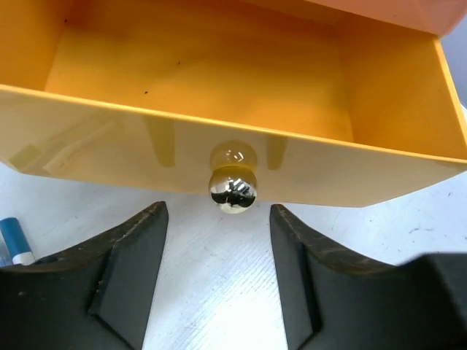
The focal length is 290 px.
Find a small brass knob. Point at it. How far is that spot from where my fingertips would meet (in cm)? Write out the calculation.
Where the fingertips would meet: at (217, 210), depth: about 14.9 cm
Small brass knob: at (232, 184), depth: about 12.5 cm
Ahead = object depth - fingertip depth = 12.5 - 14.9 = -2.4 cm
Right of the fingertips: about 0.7 cm
Down from the fingertips: about -1.4 cm
Straight-line distance = sqrt(ahead^2 + right^2 + down^2) = sqrt((-2.4)^2 + 0.7^2 + (-1.4)^2) = 2.9 cm
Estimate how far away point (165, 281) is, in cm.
24.0
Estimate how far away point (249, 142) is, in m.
0.110
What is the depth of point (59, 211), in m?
0.235
